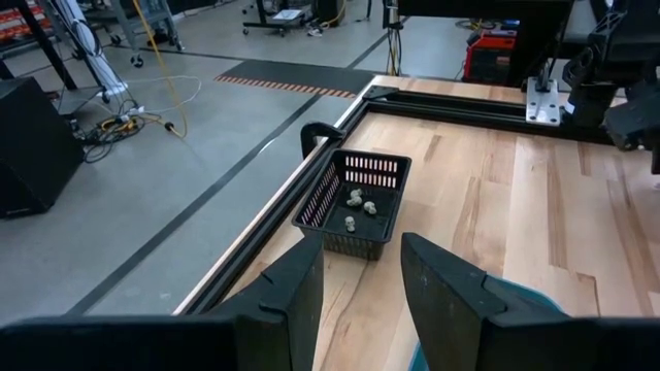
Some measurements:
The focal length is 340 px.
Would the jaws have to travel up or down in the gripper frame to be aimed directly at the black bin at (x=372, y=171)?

down

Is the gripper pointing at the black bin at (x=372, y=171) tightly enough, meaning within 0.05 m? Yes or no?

no

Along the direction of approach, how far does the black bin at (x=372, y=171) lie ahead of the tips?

approx. 35.4 cm

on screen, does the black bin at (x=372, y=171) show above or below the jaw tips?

above

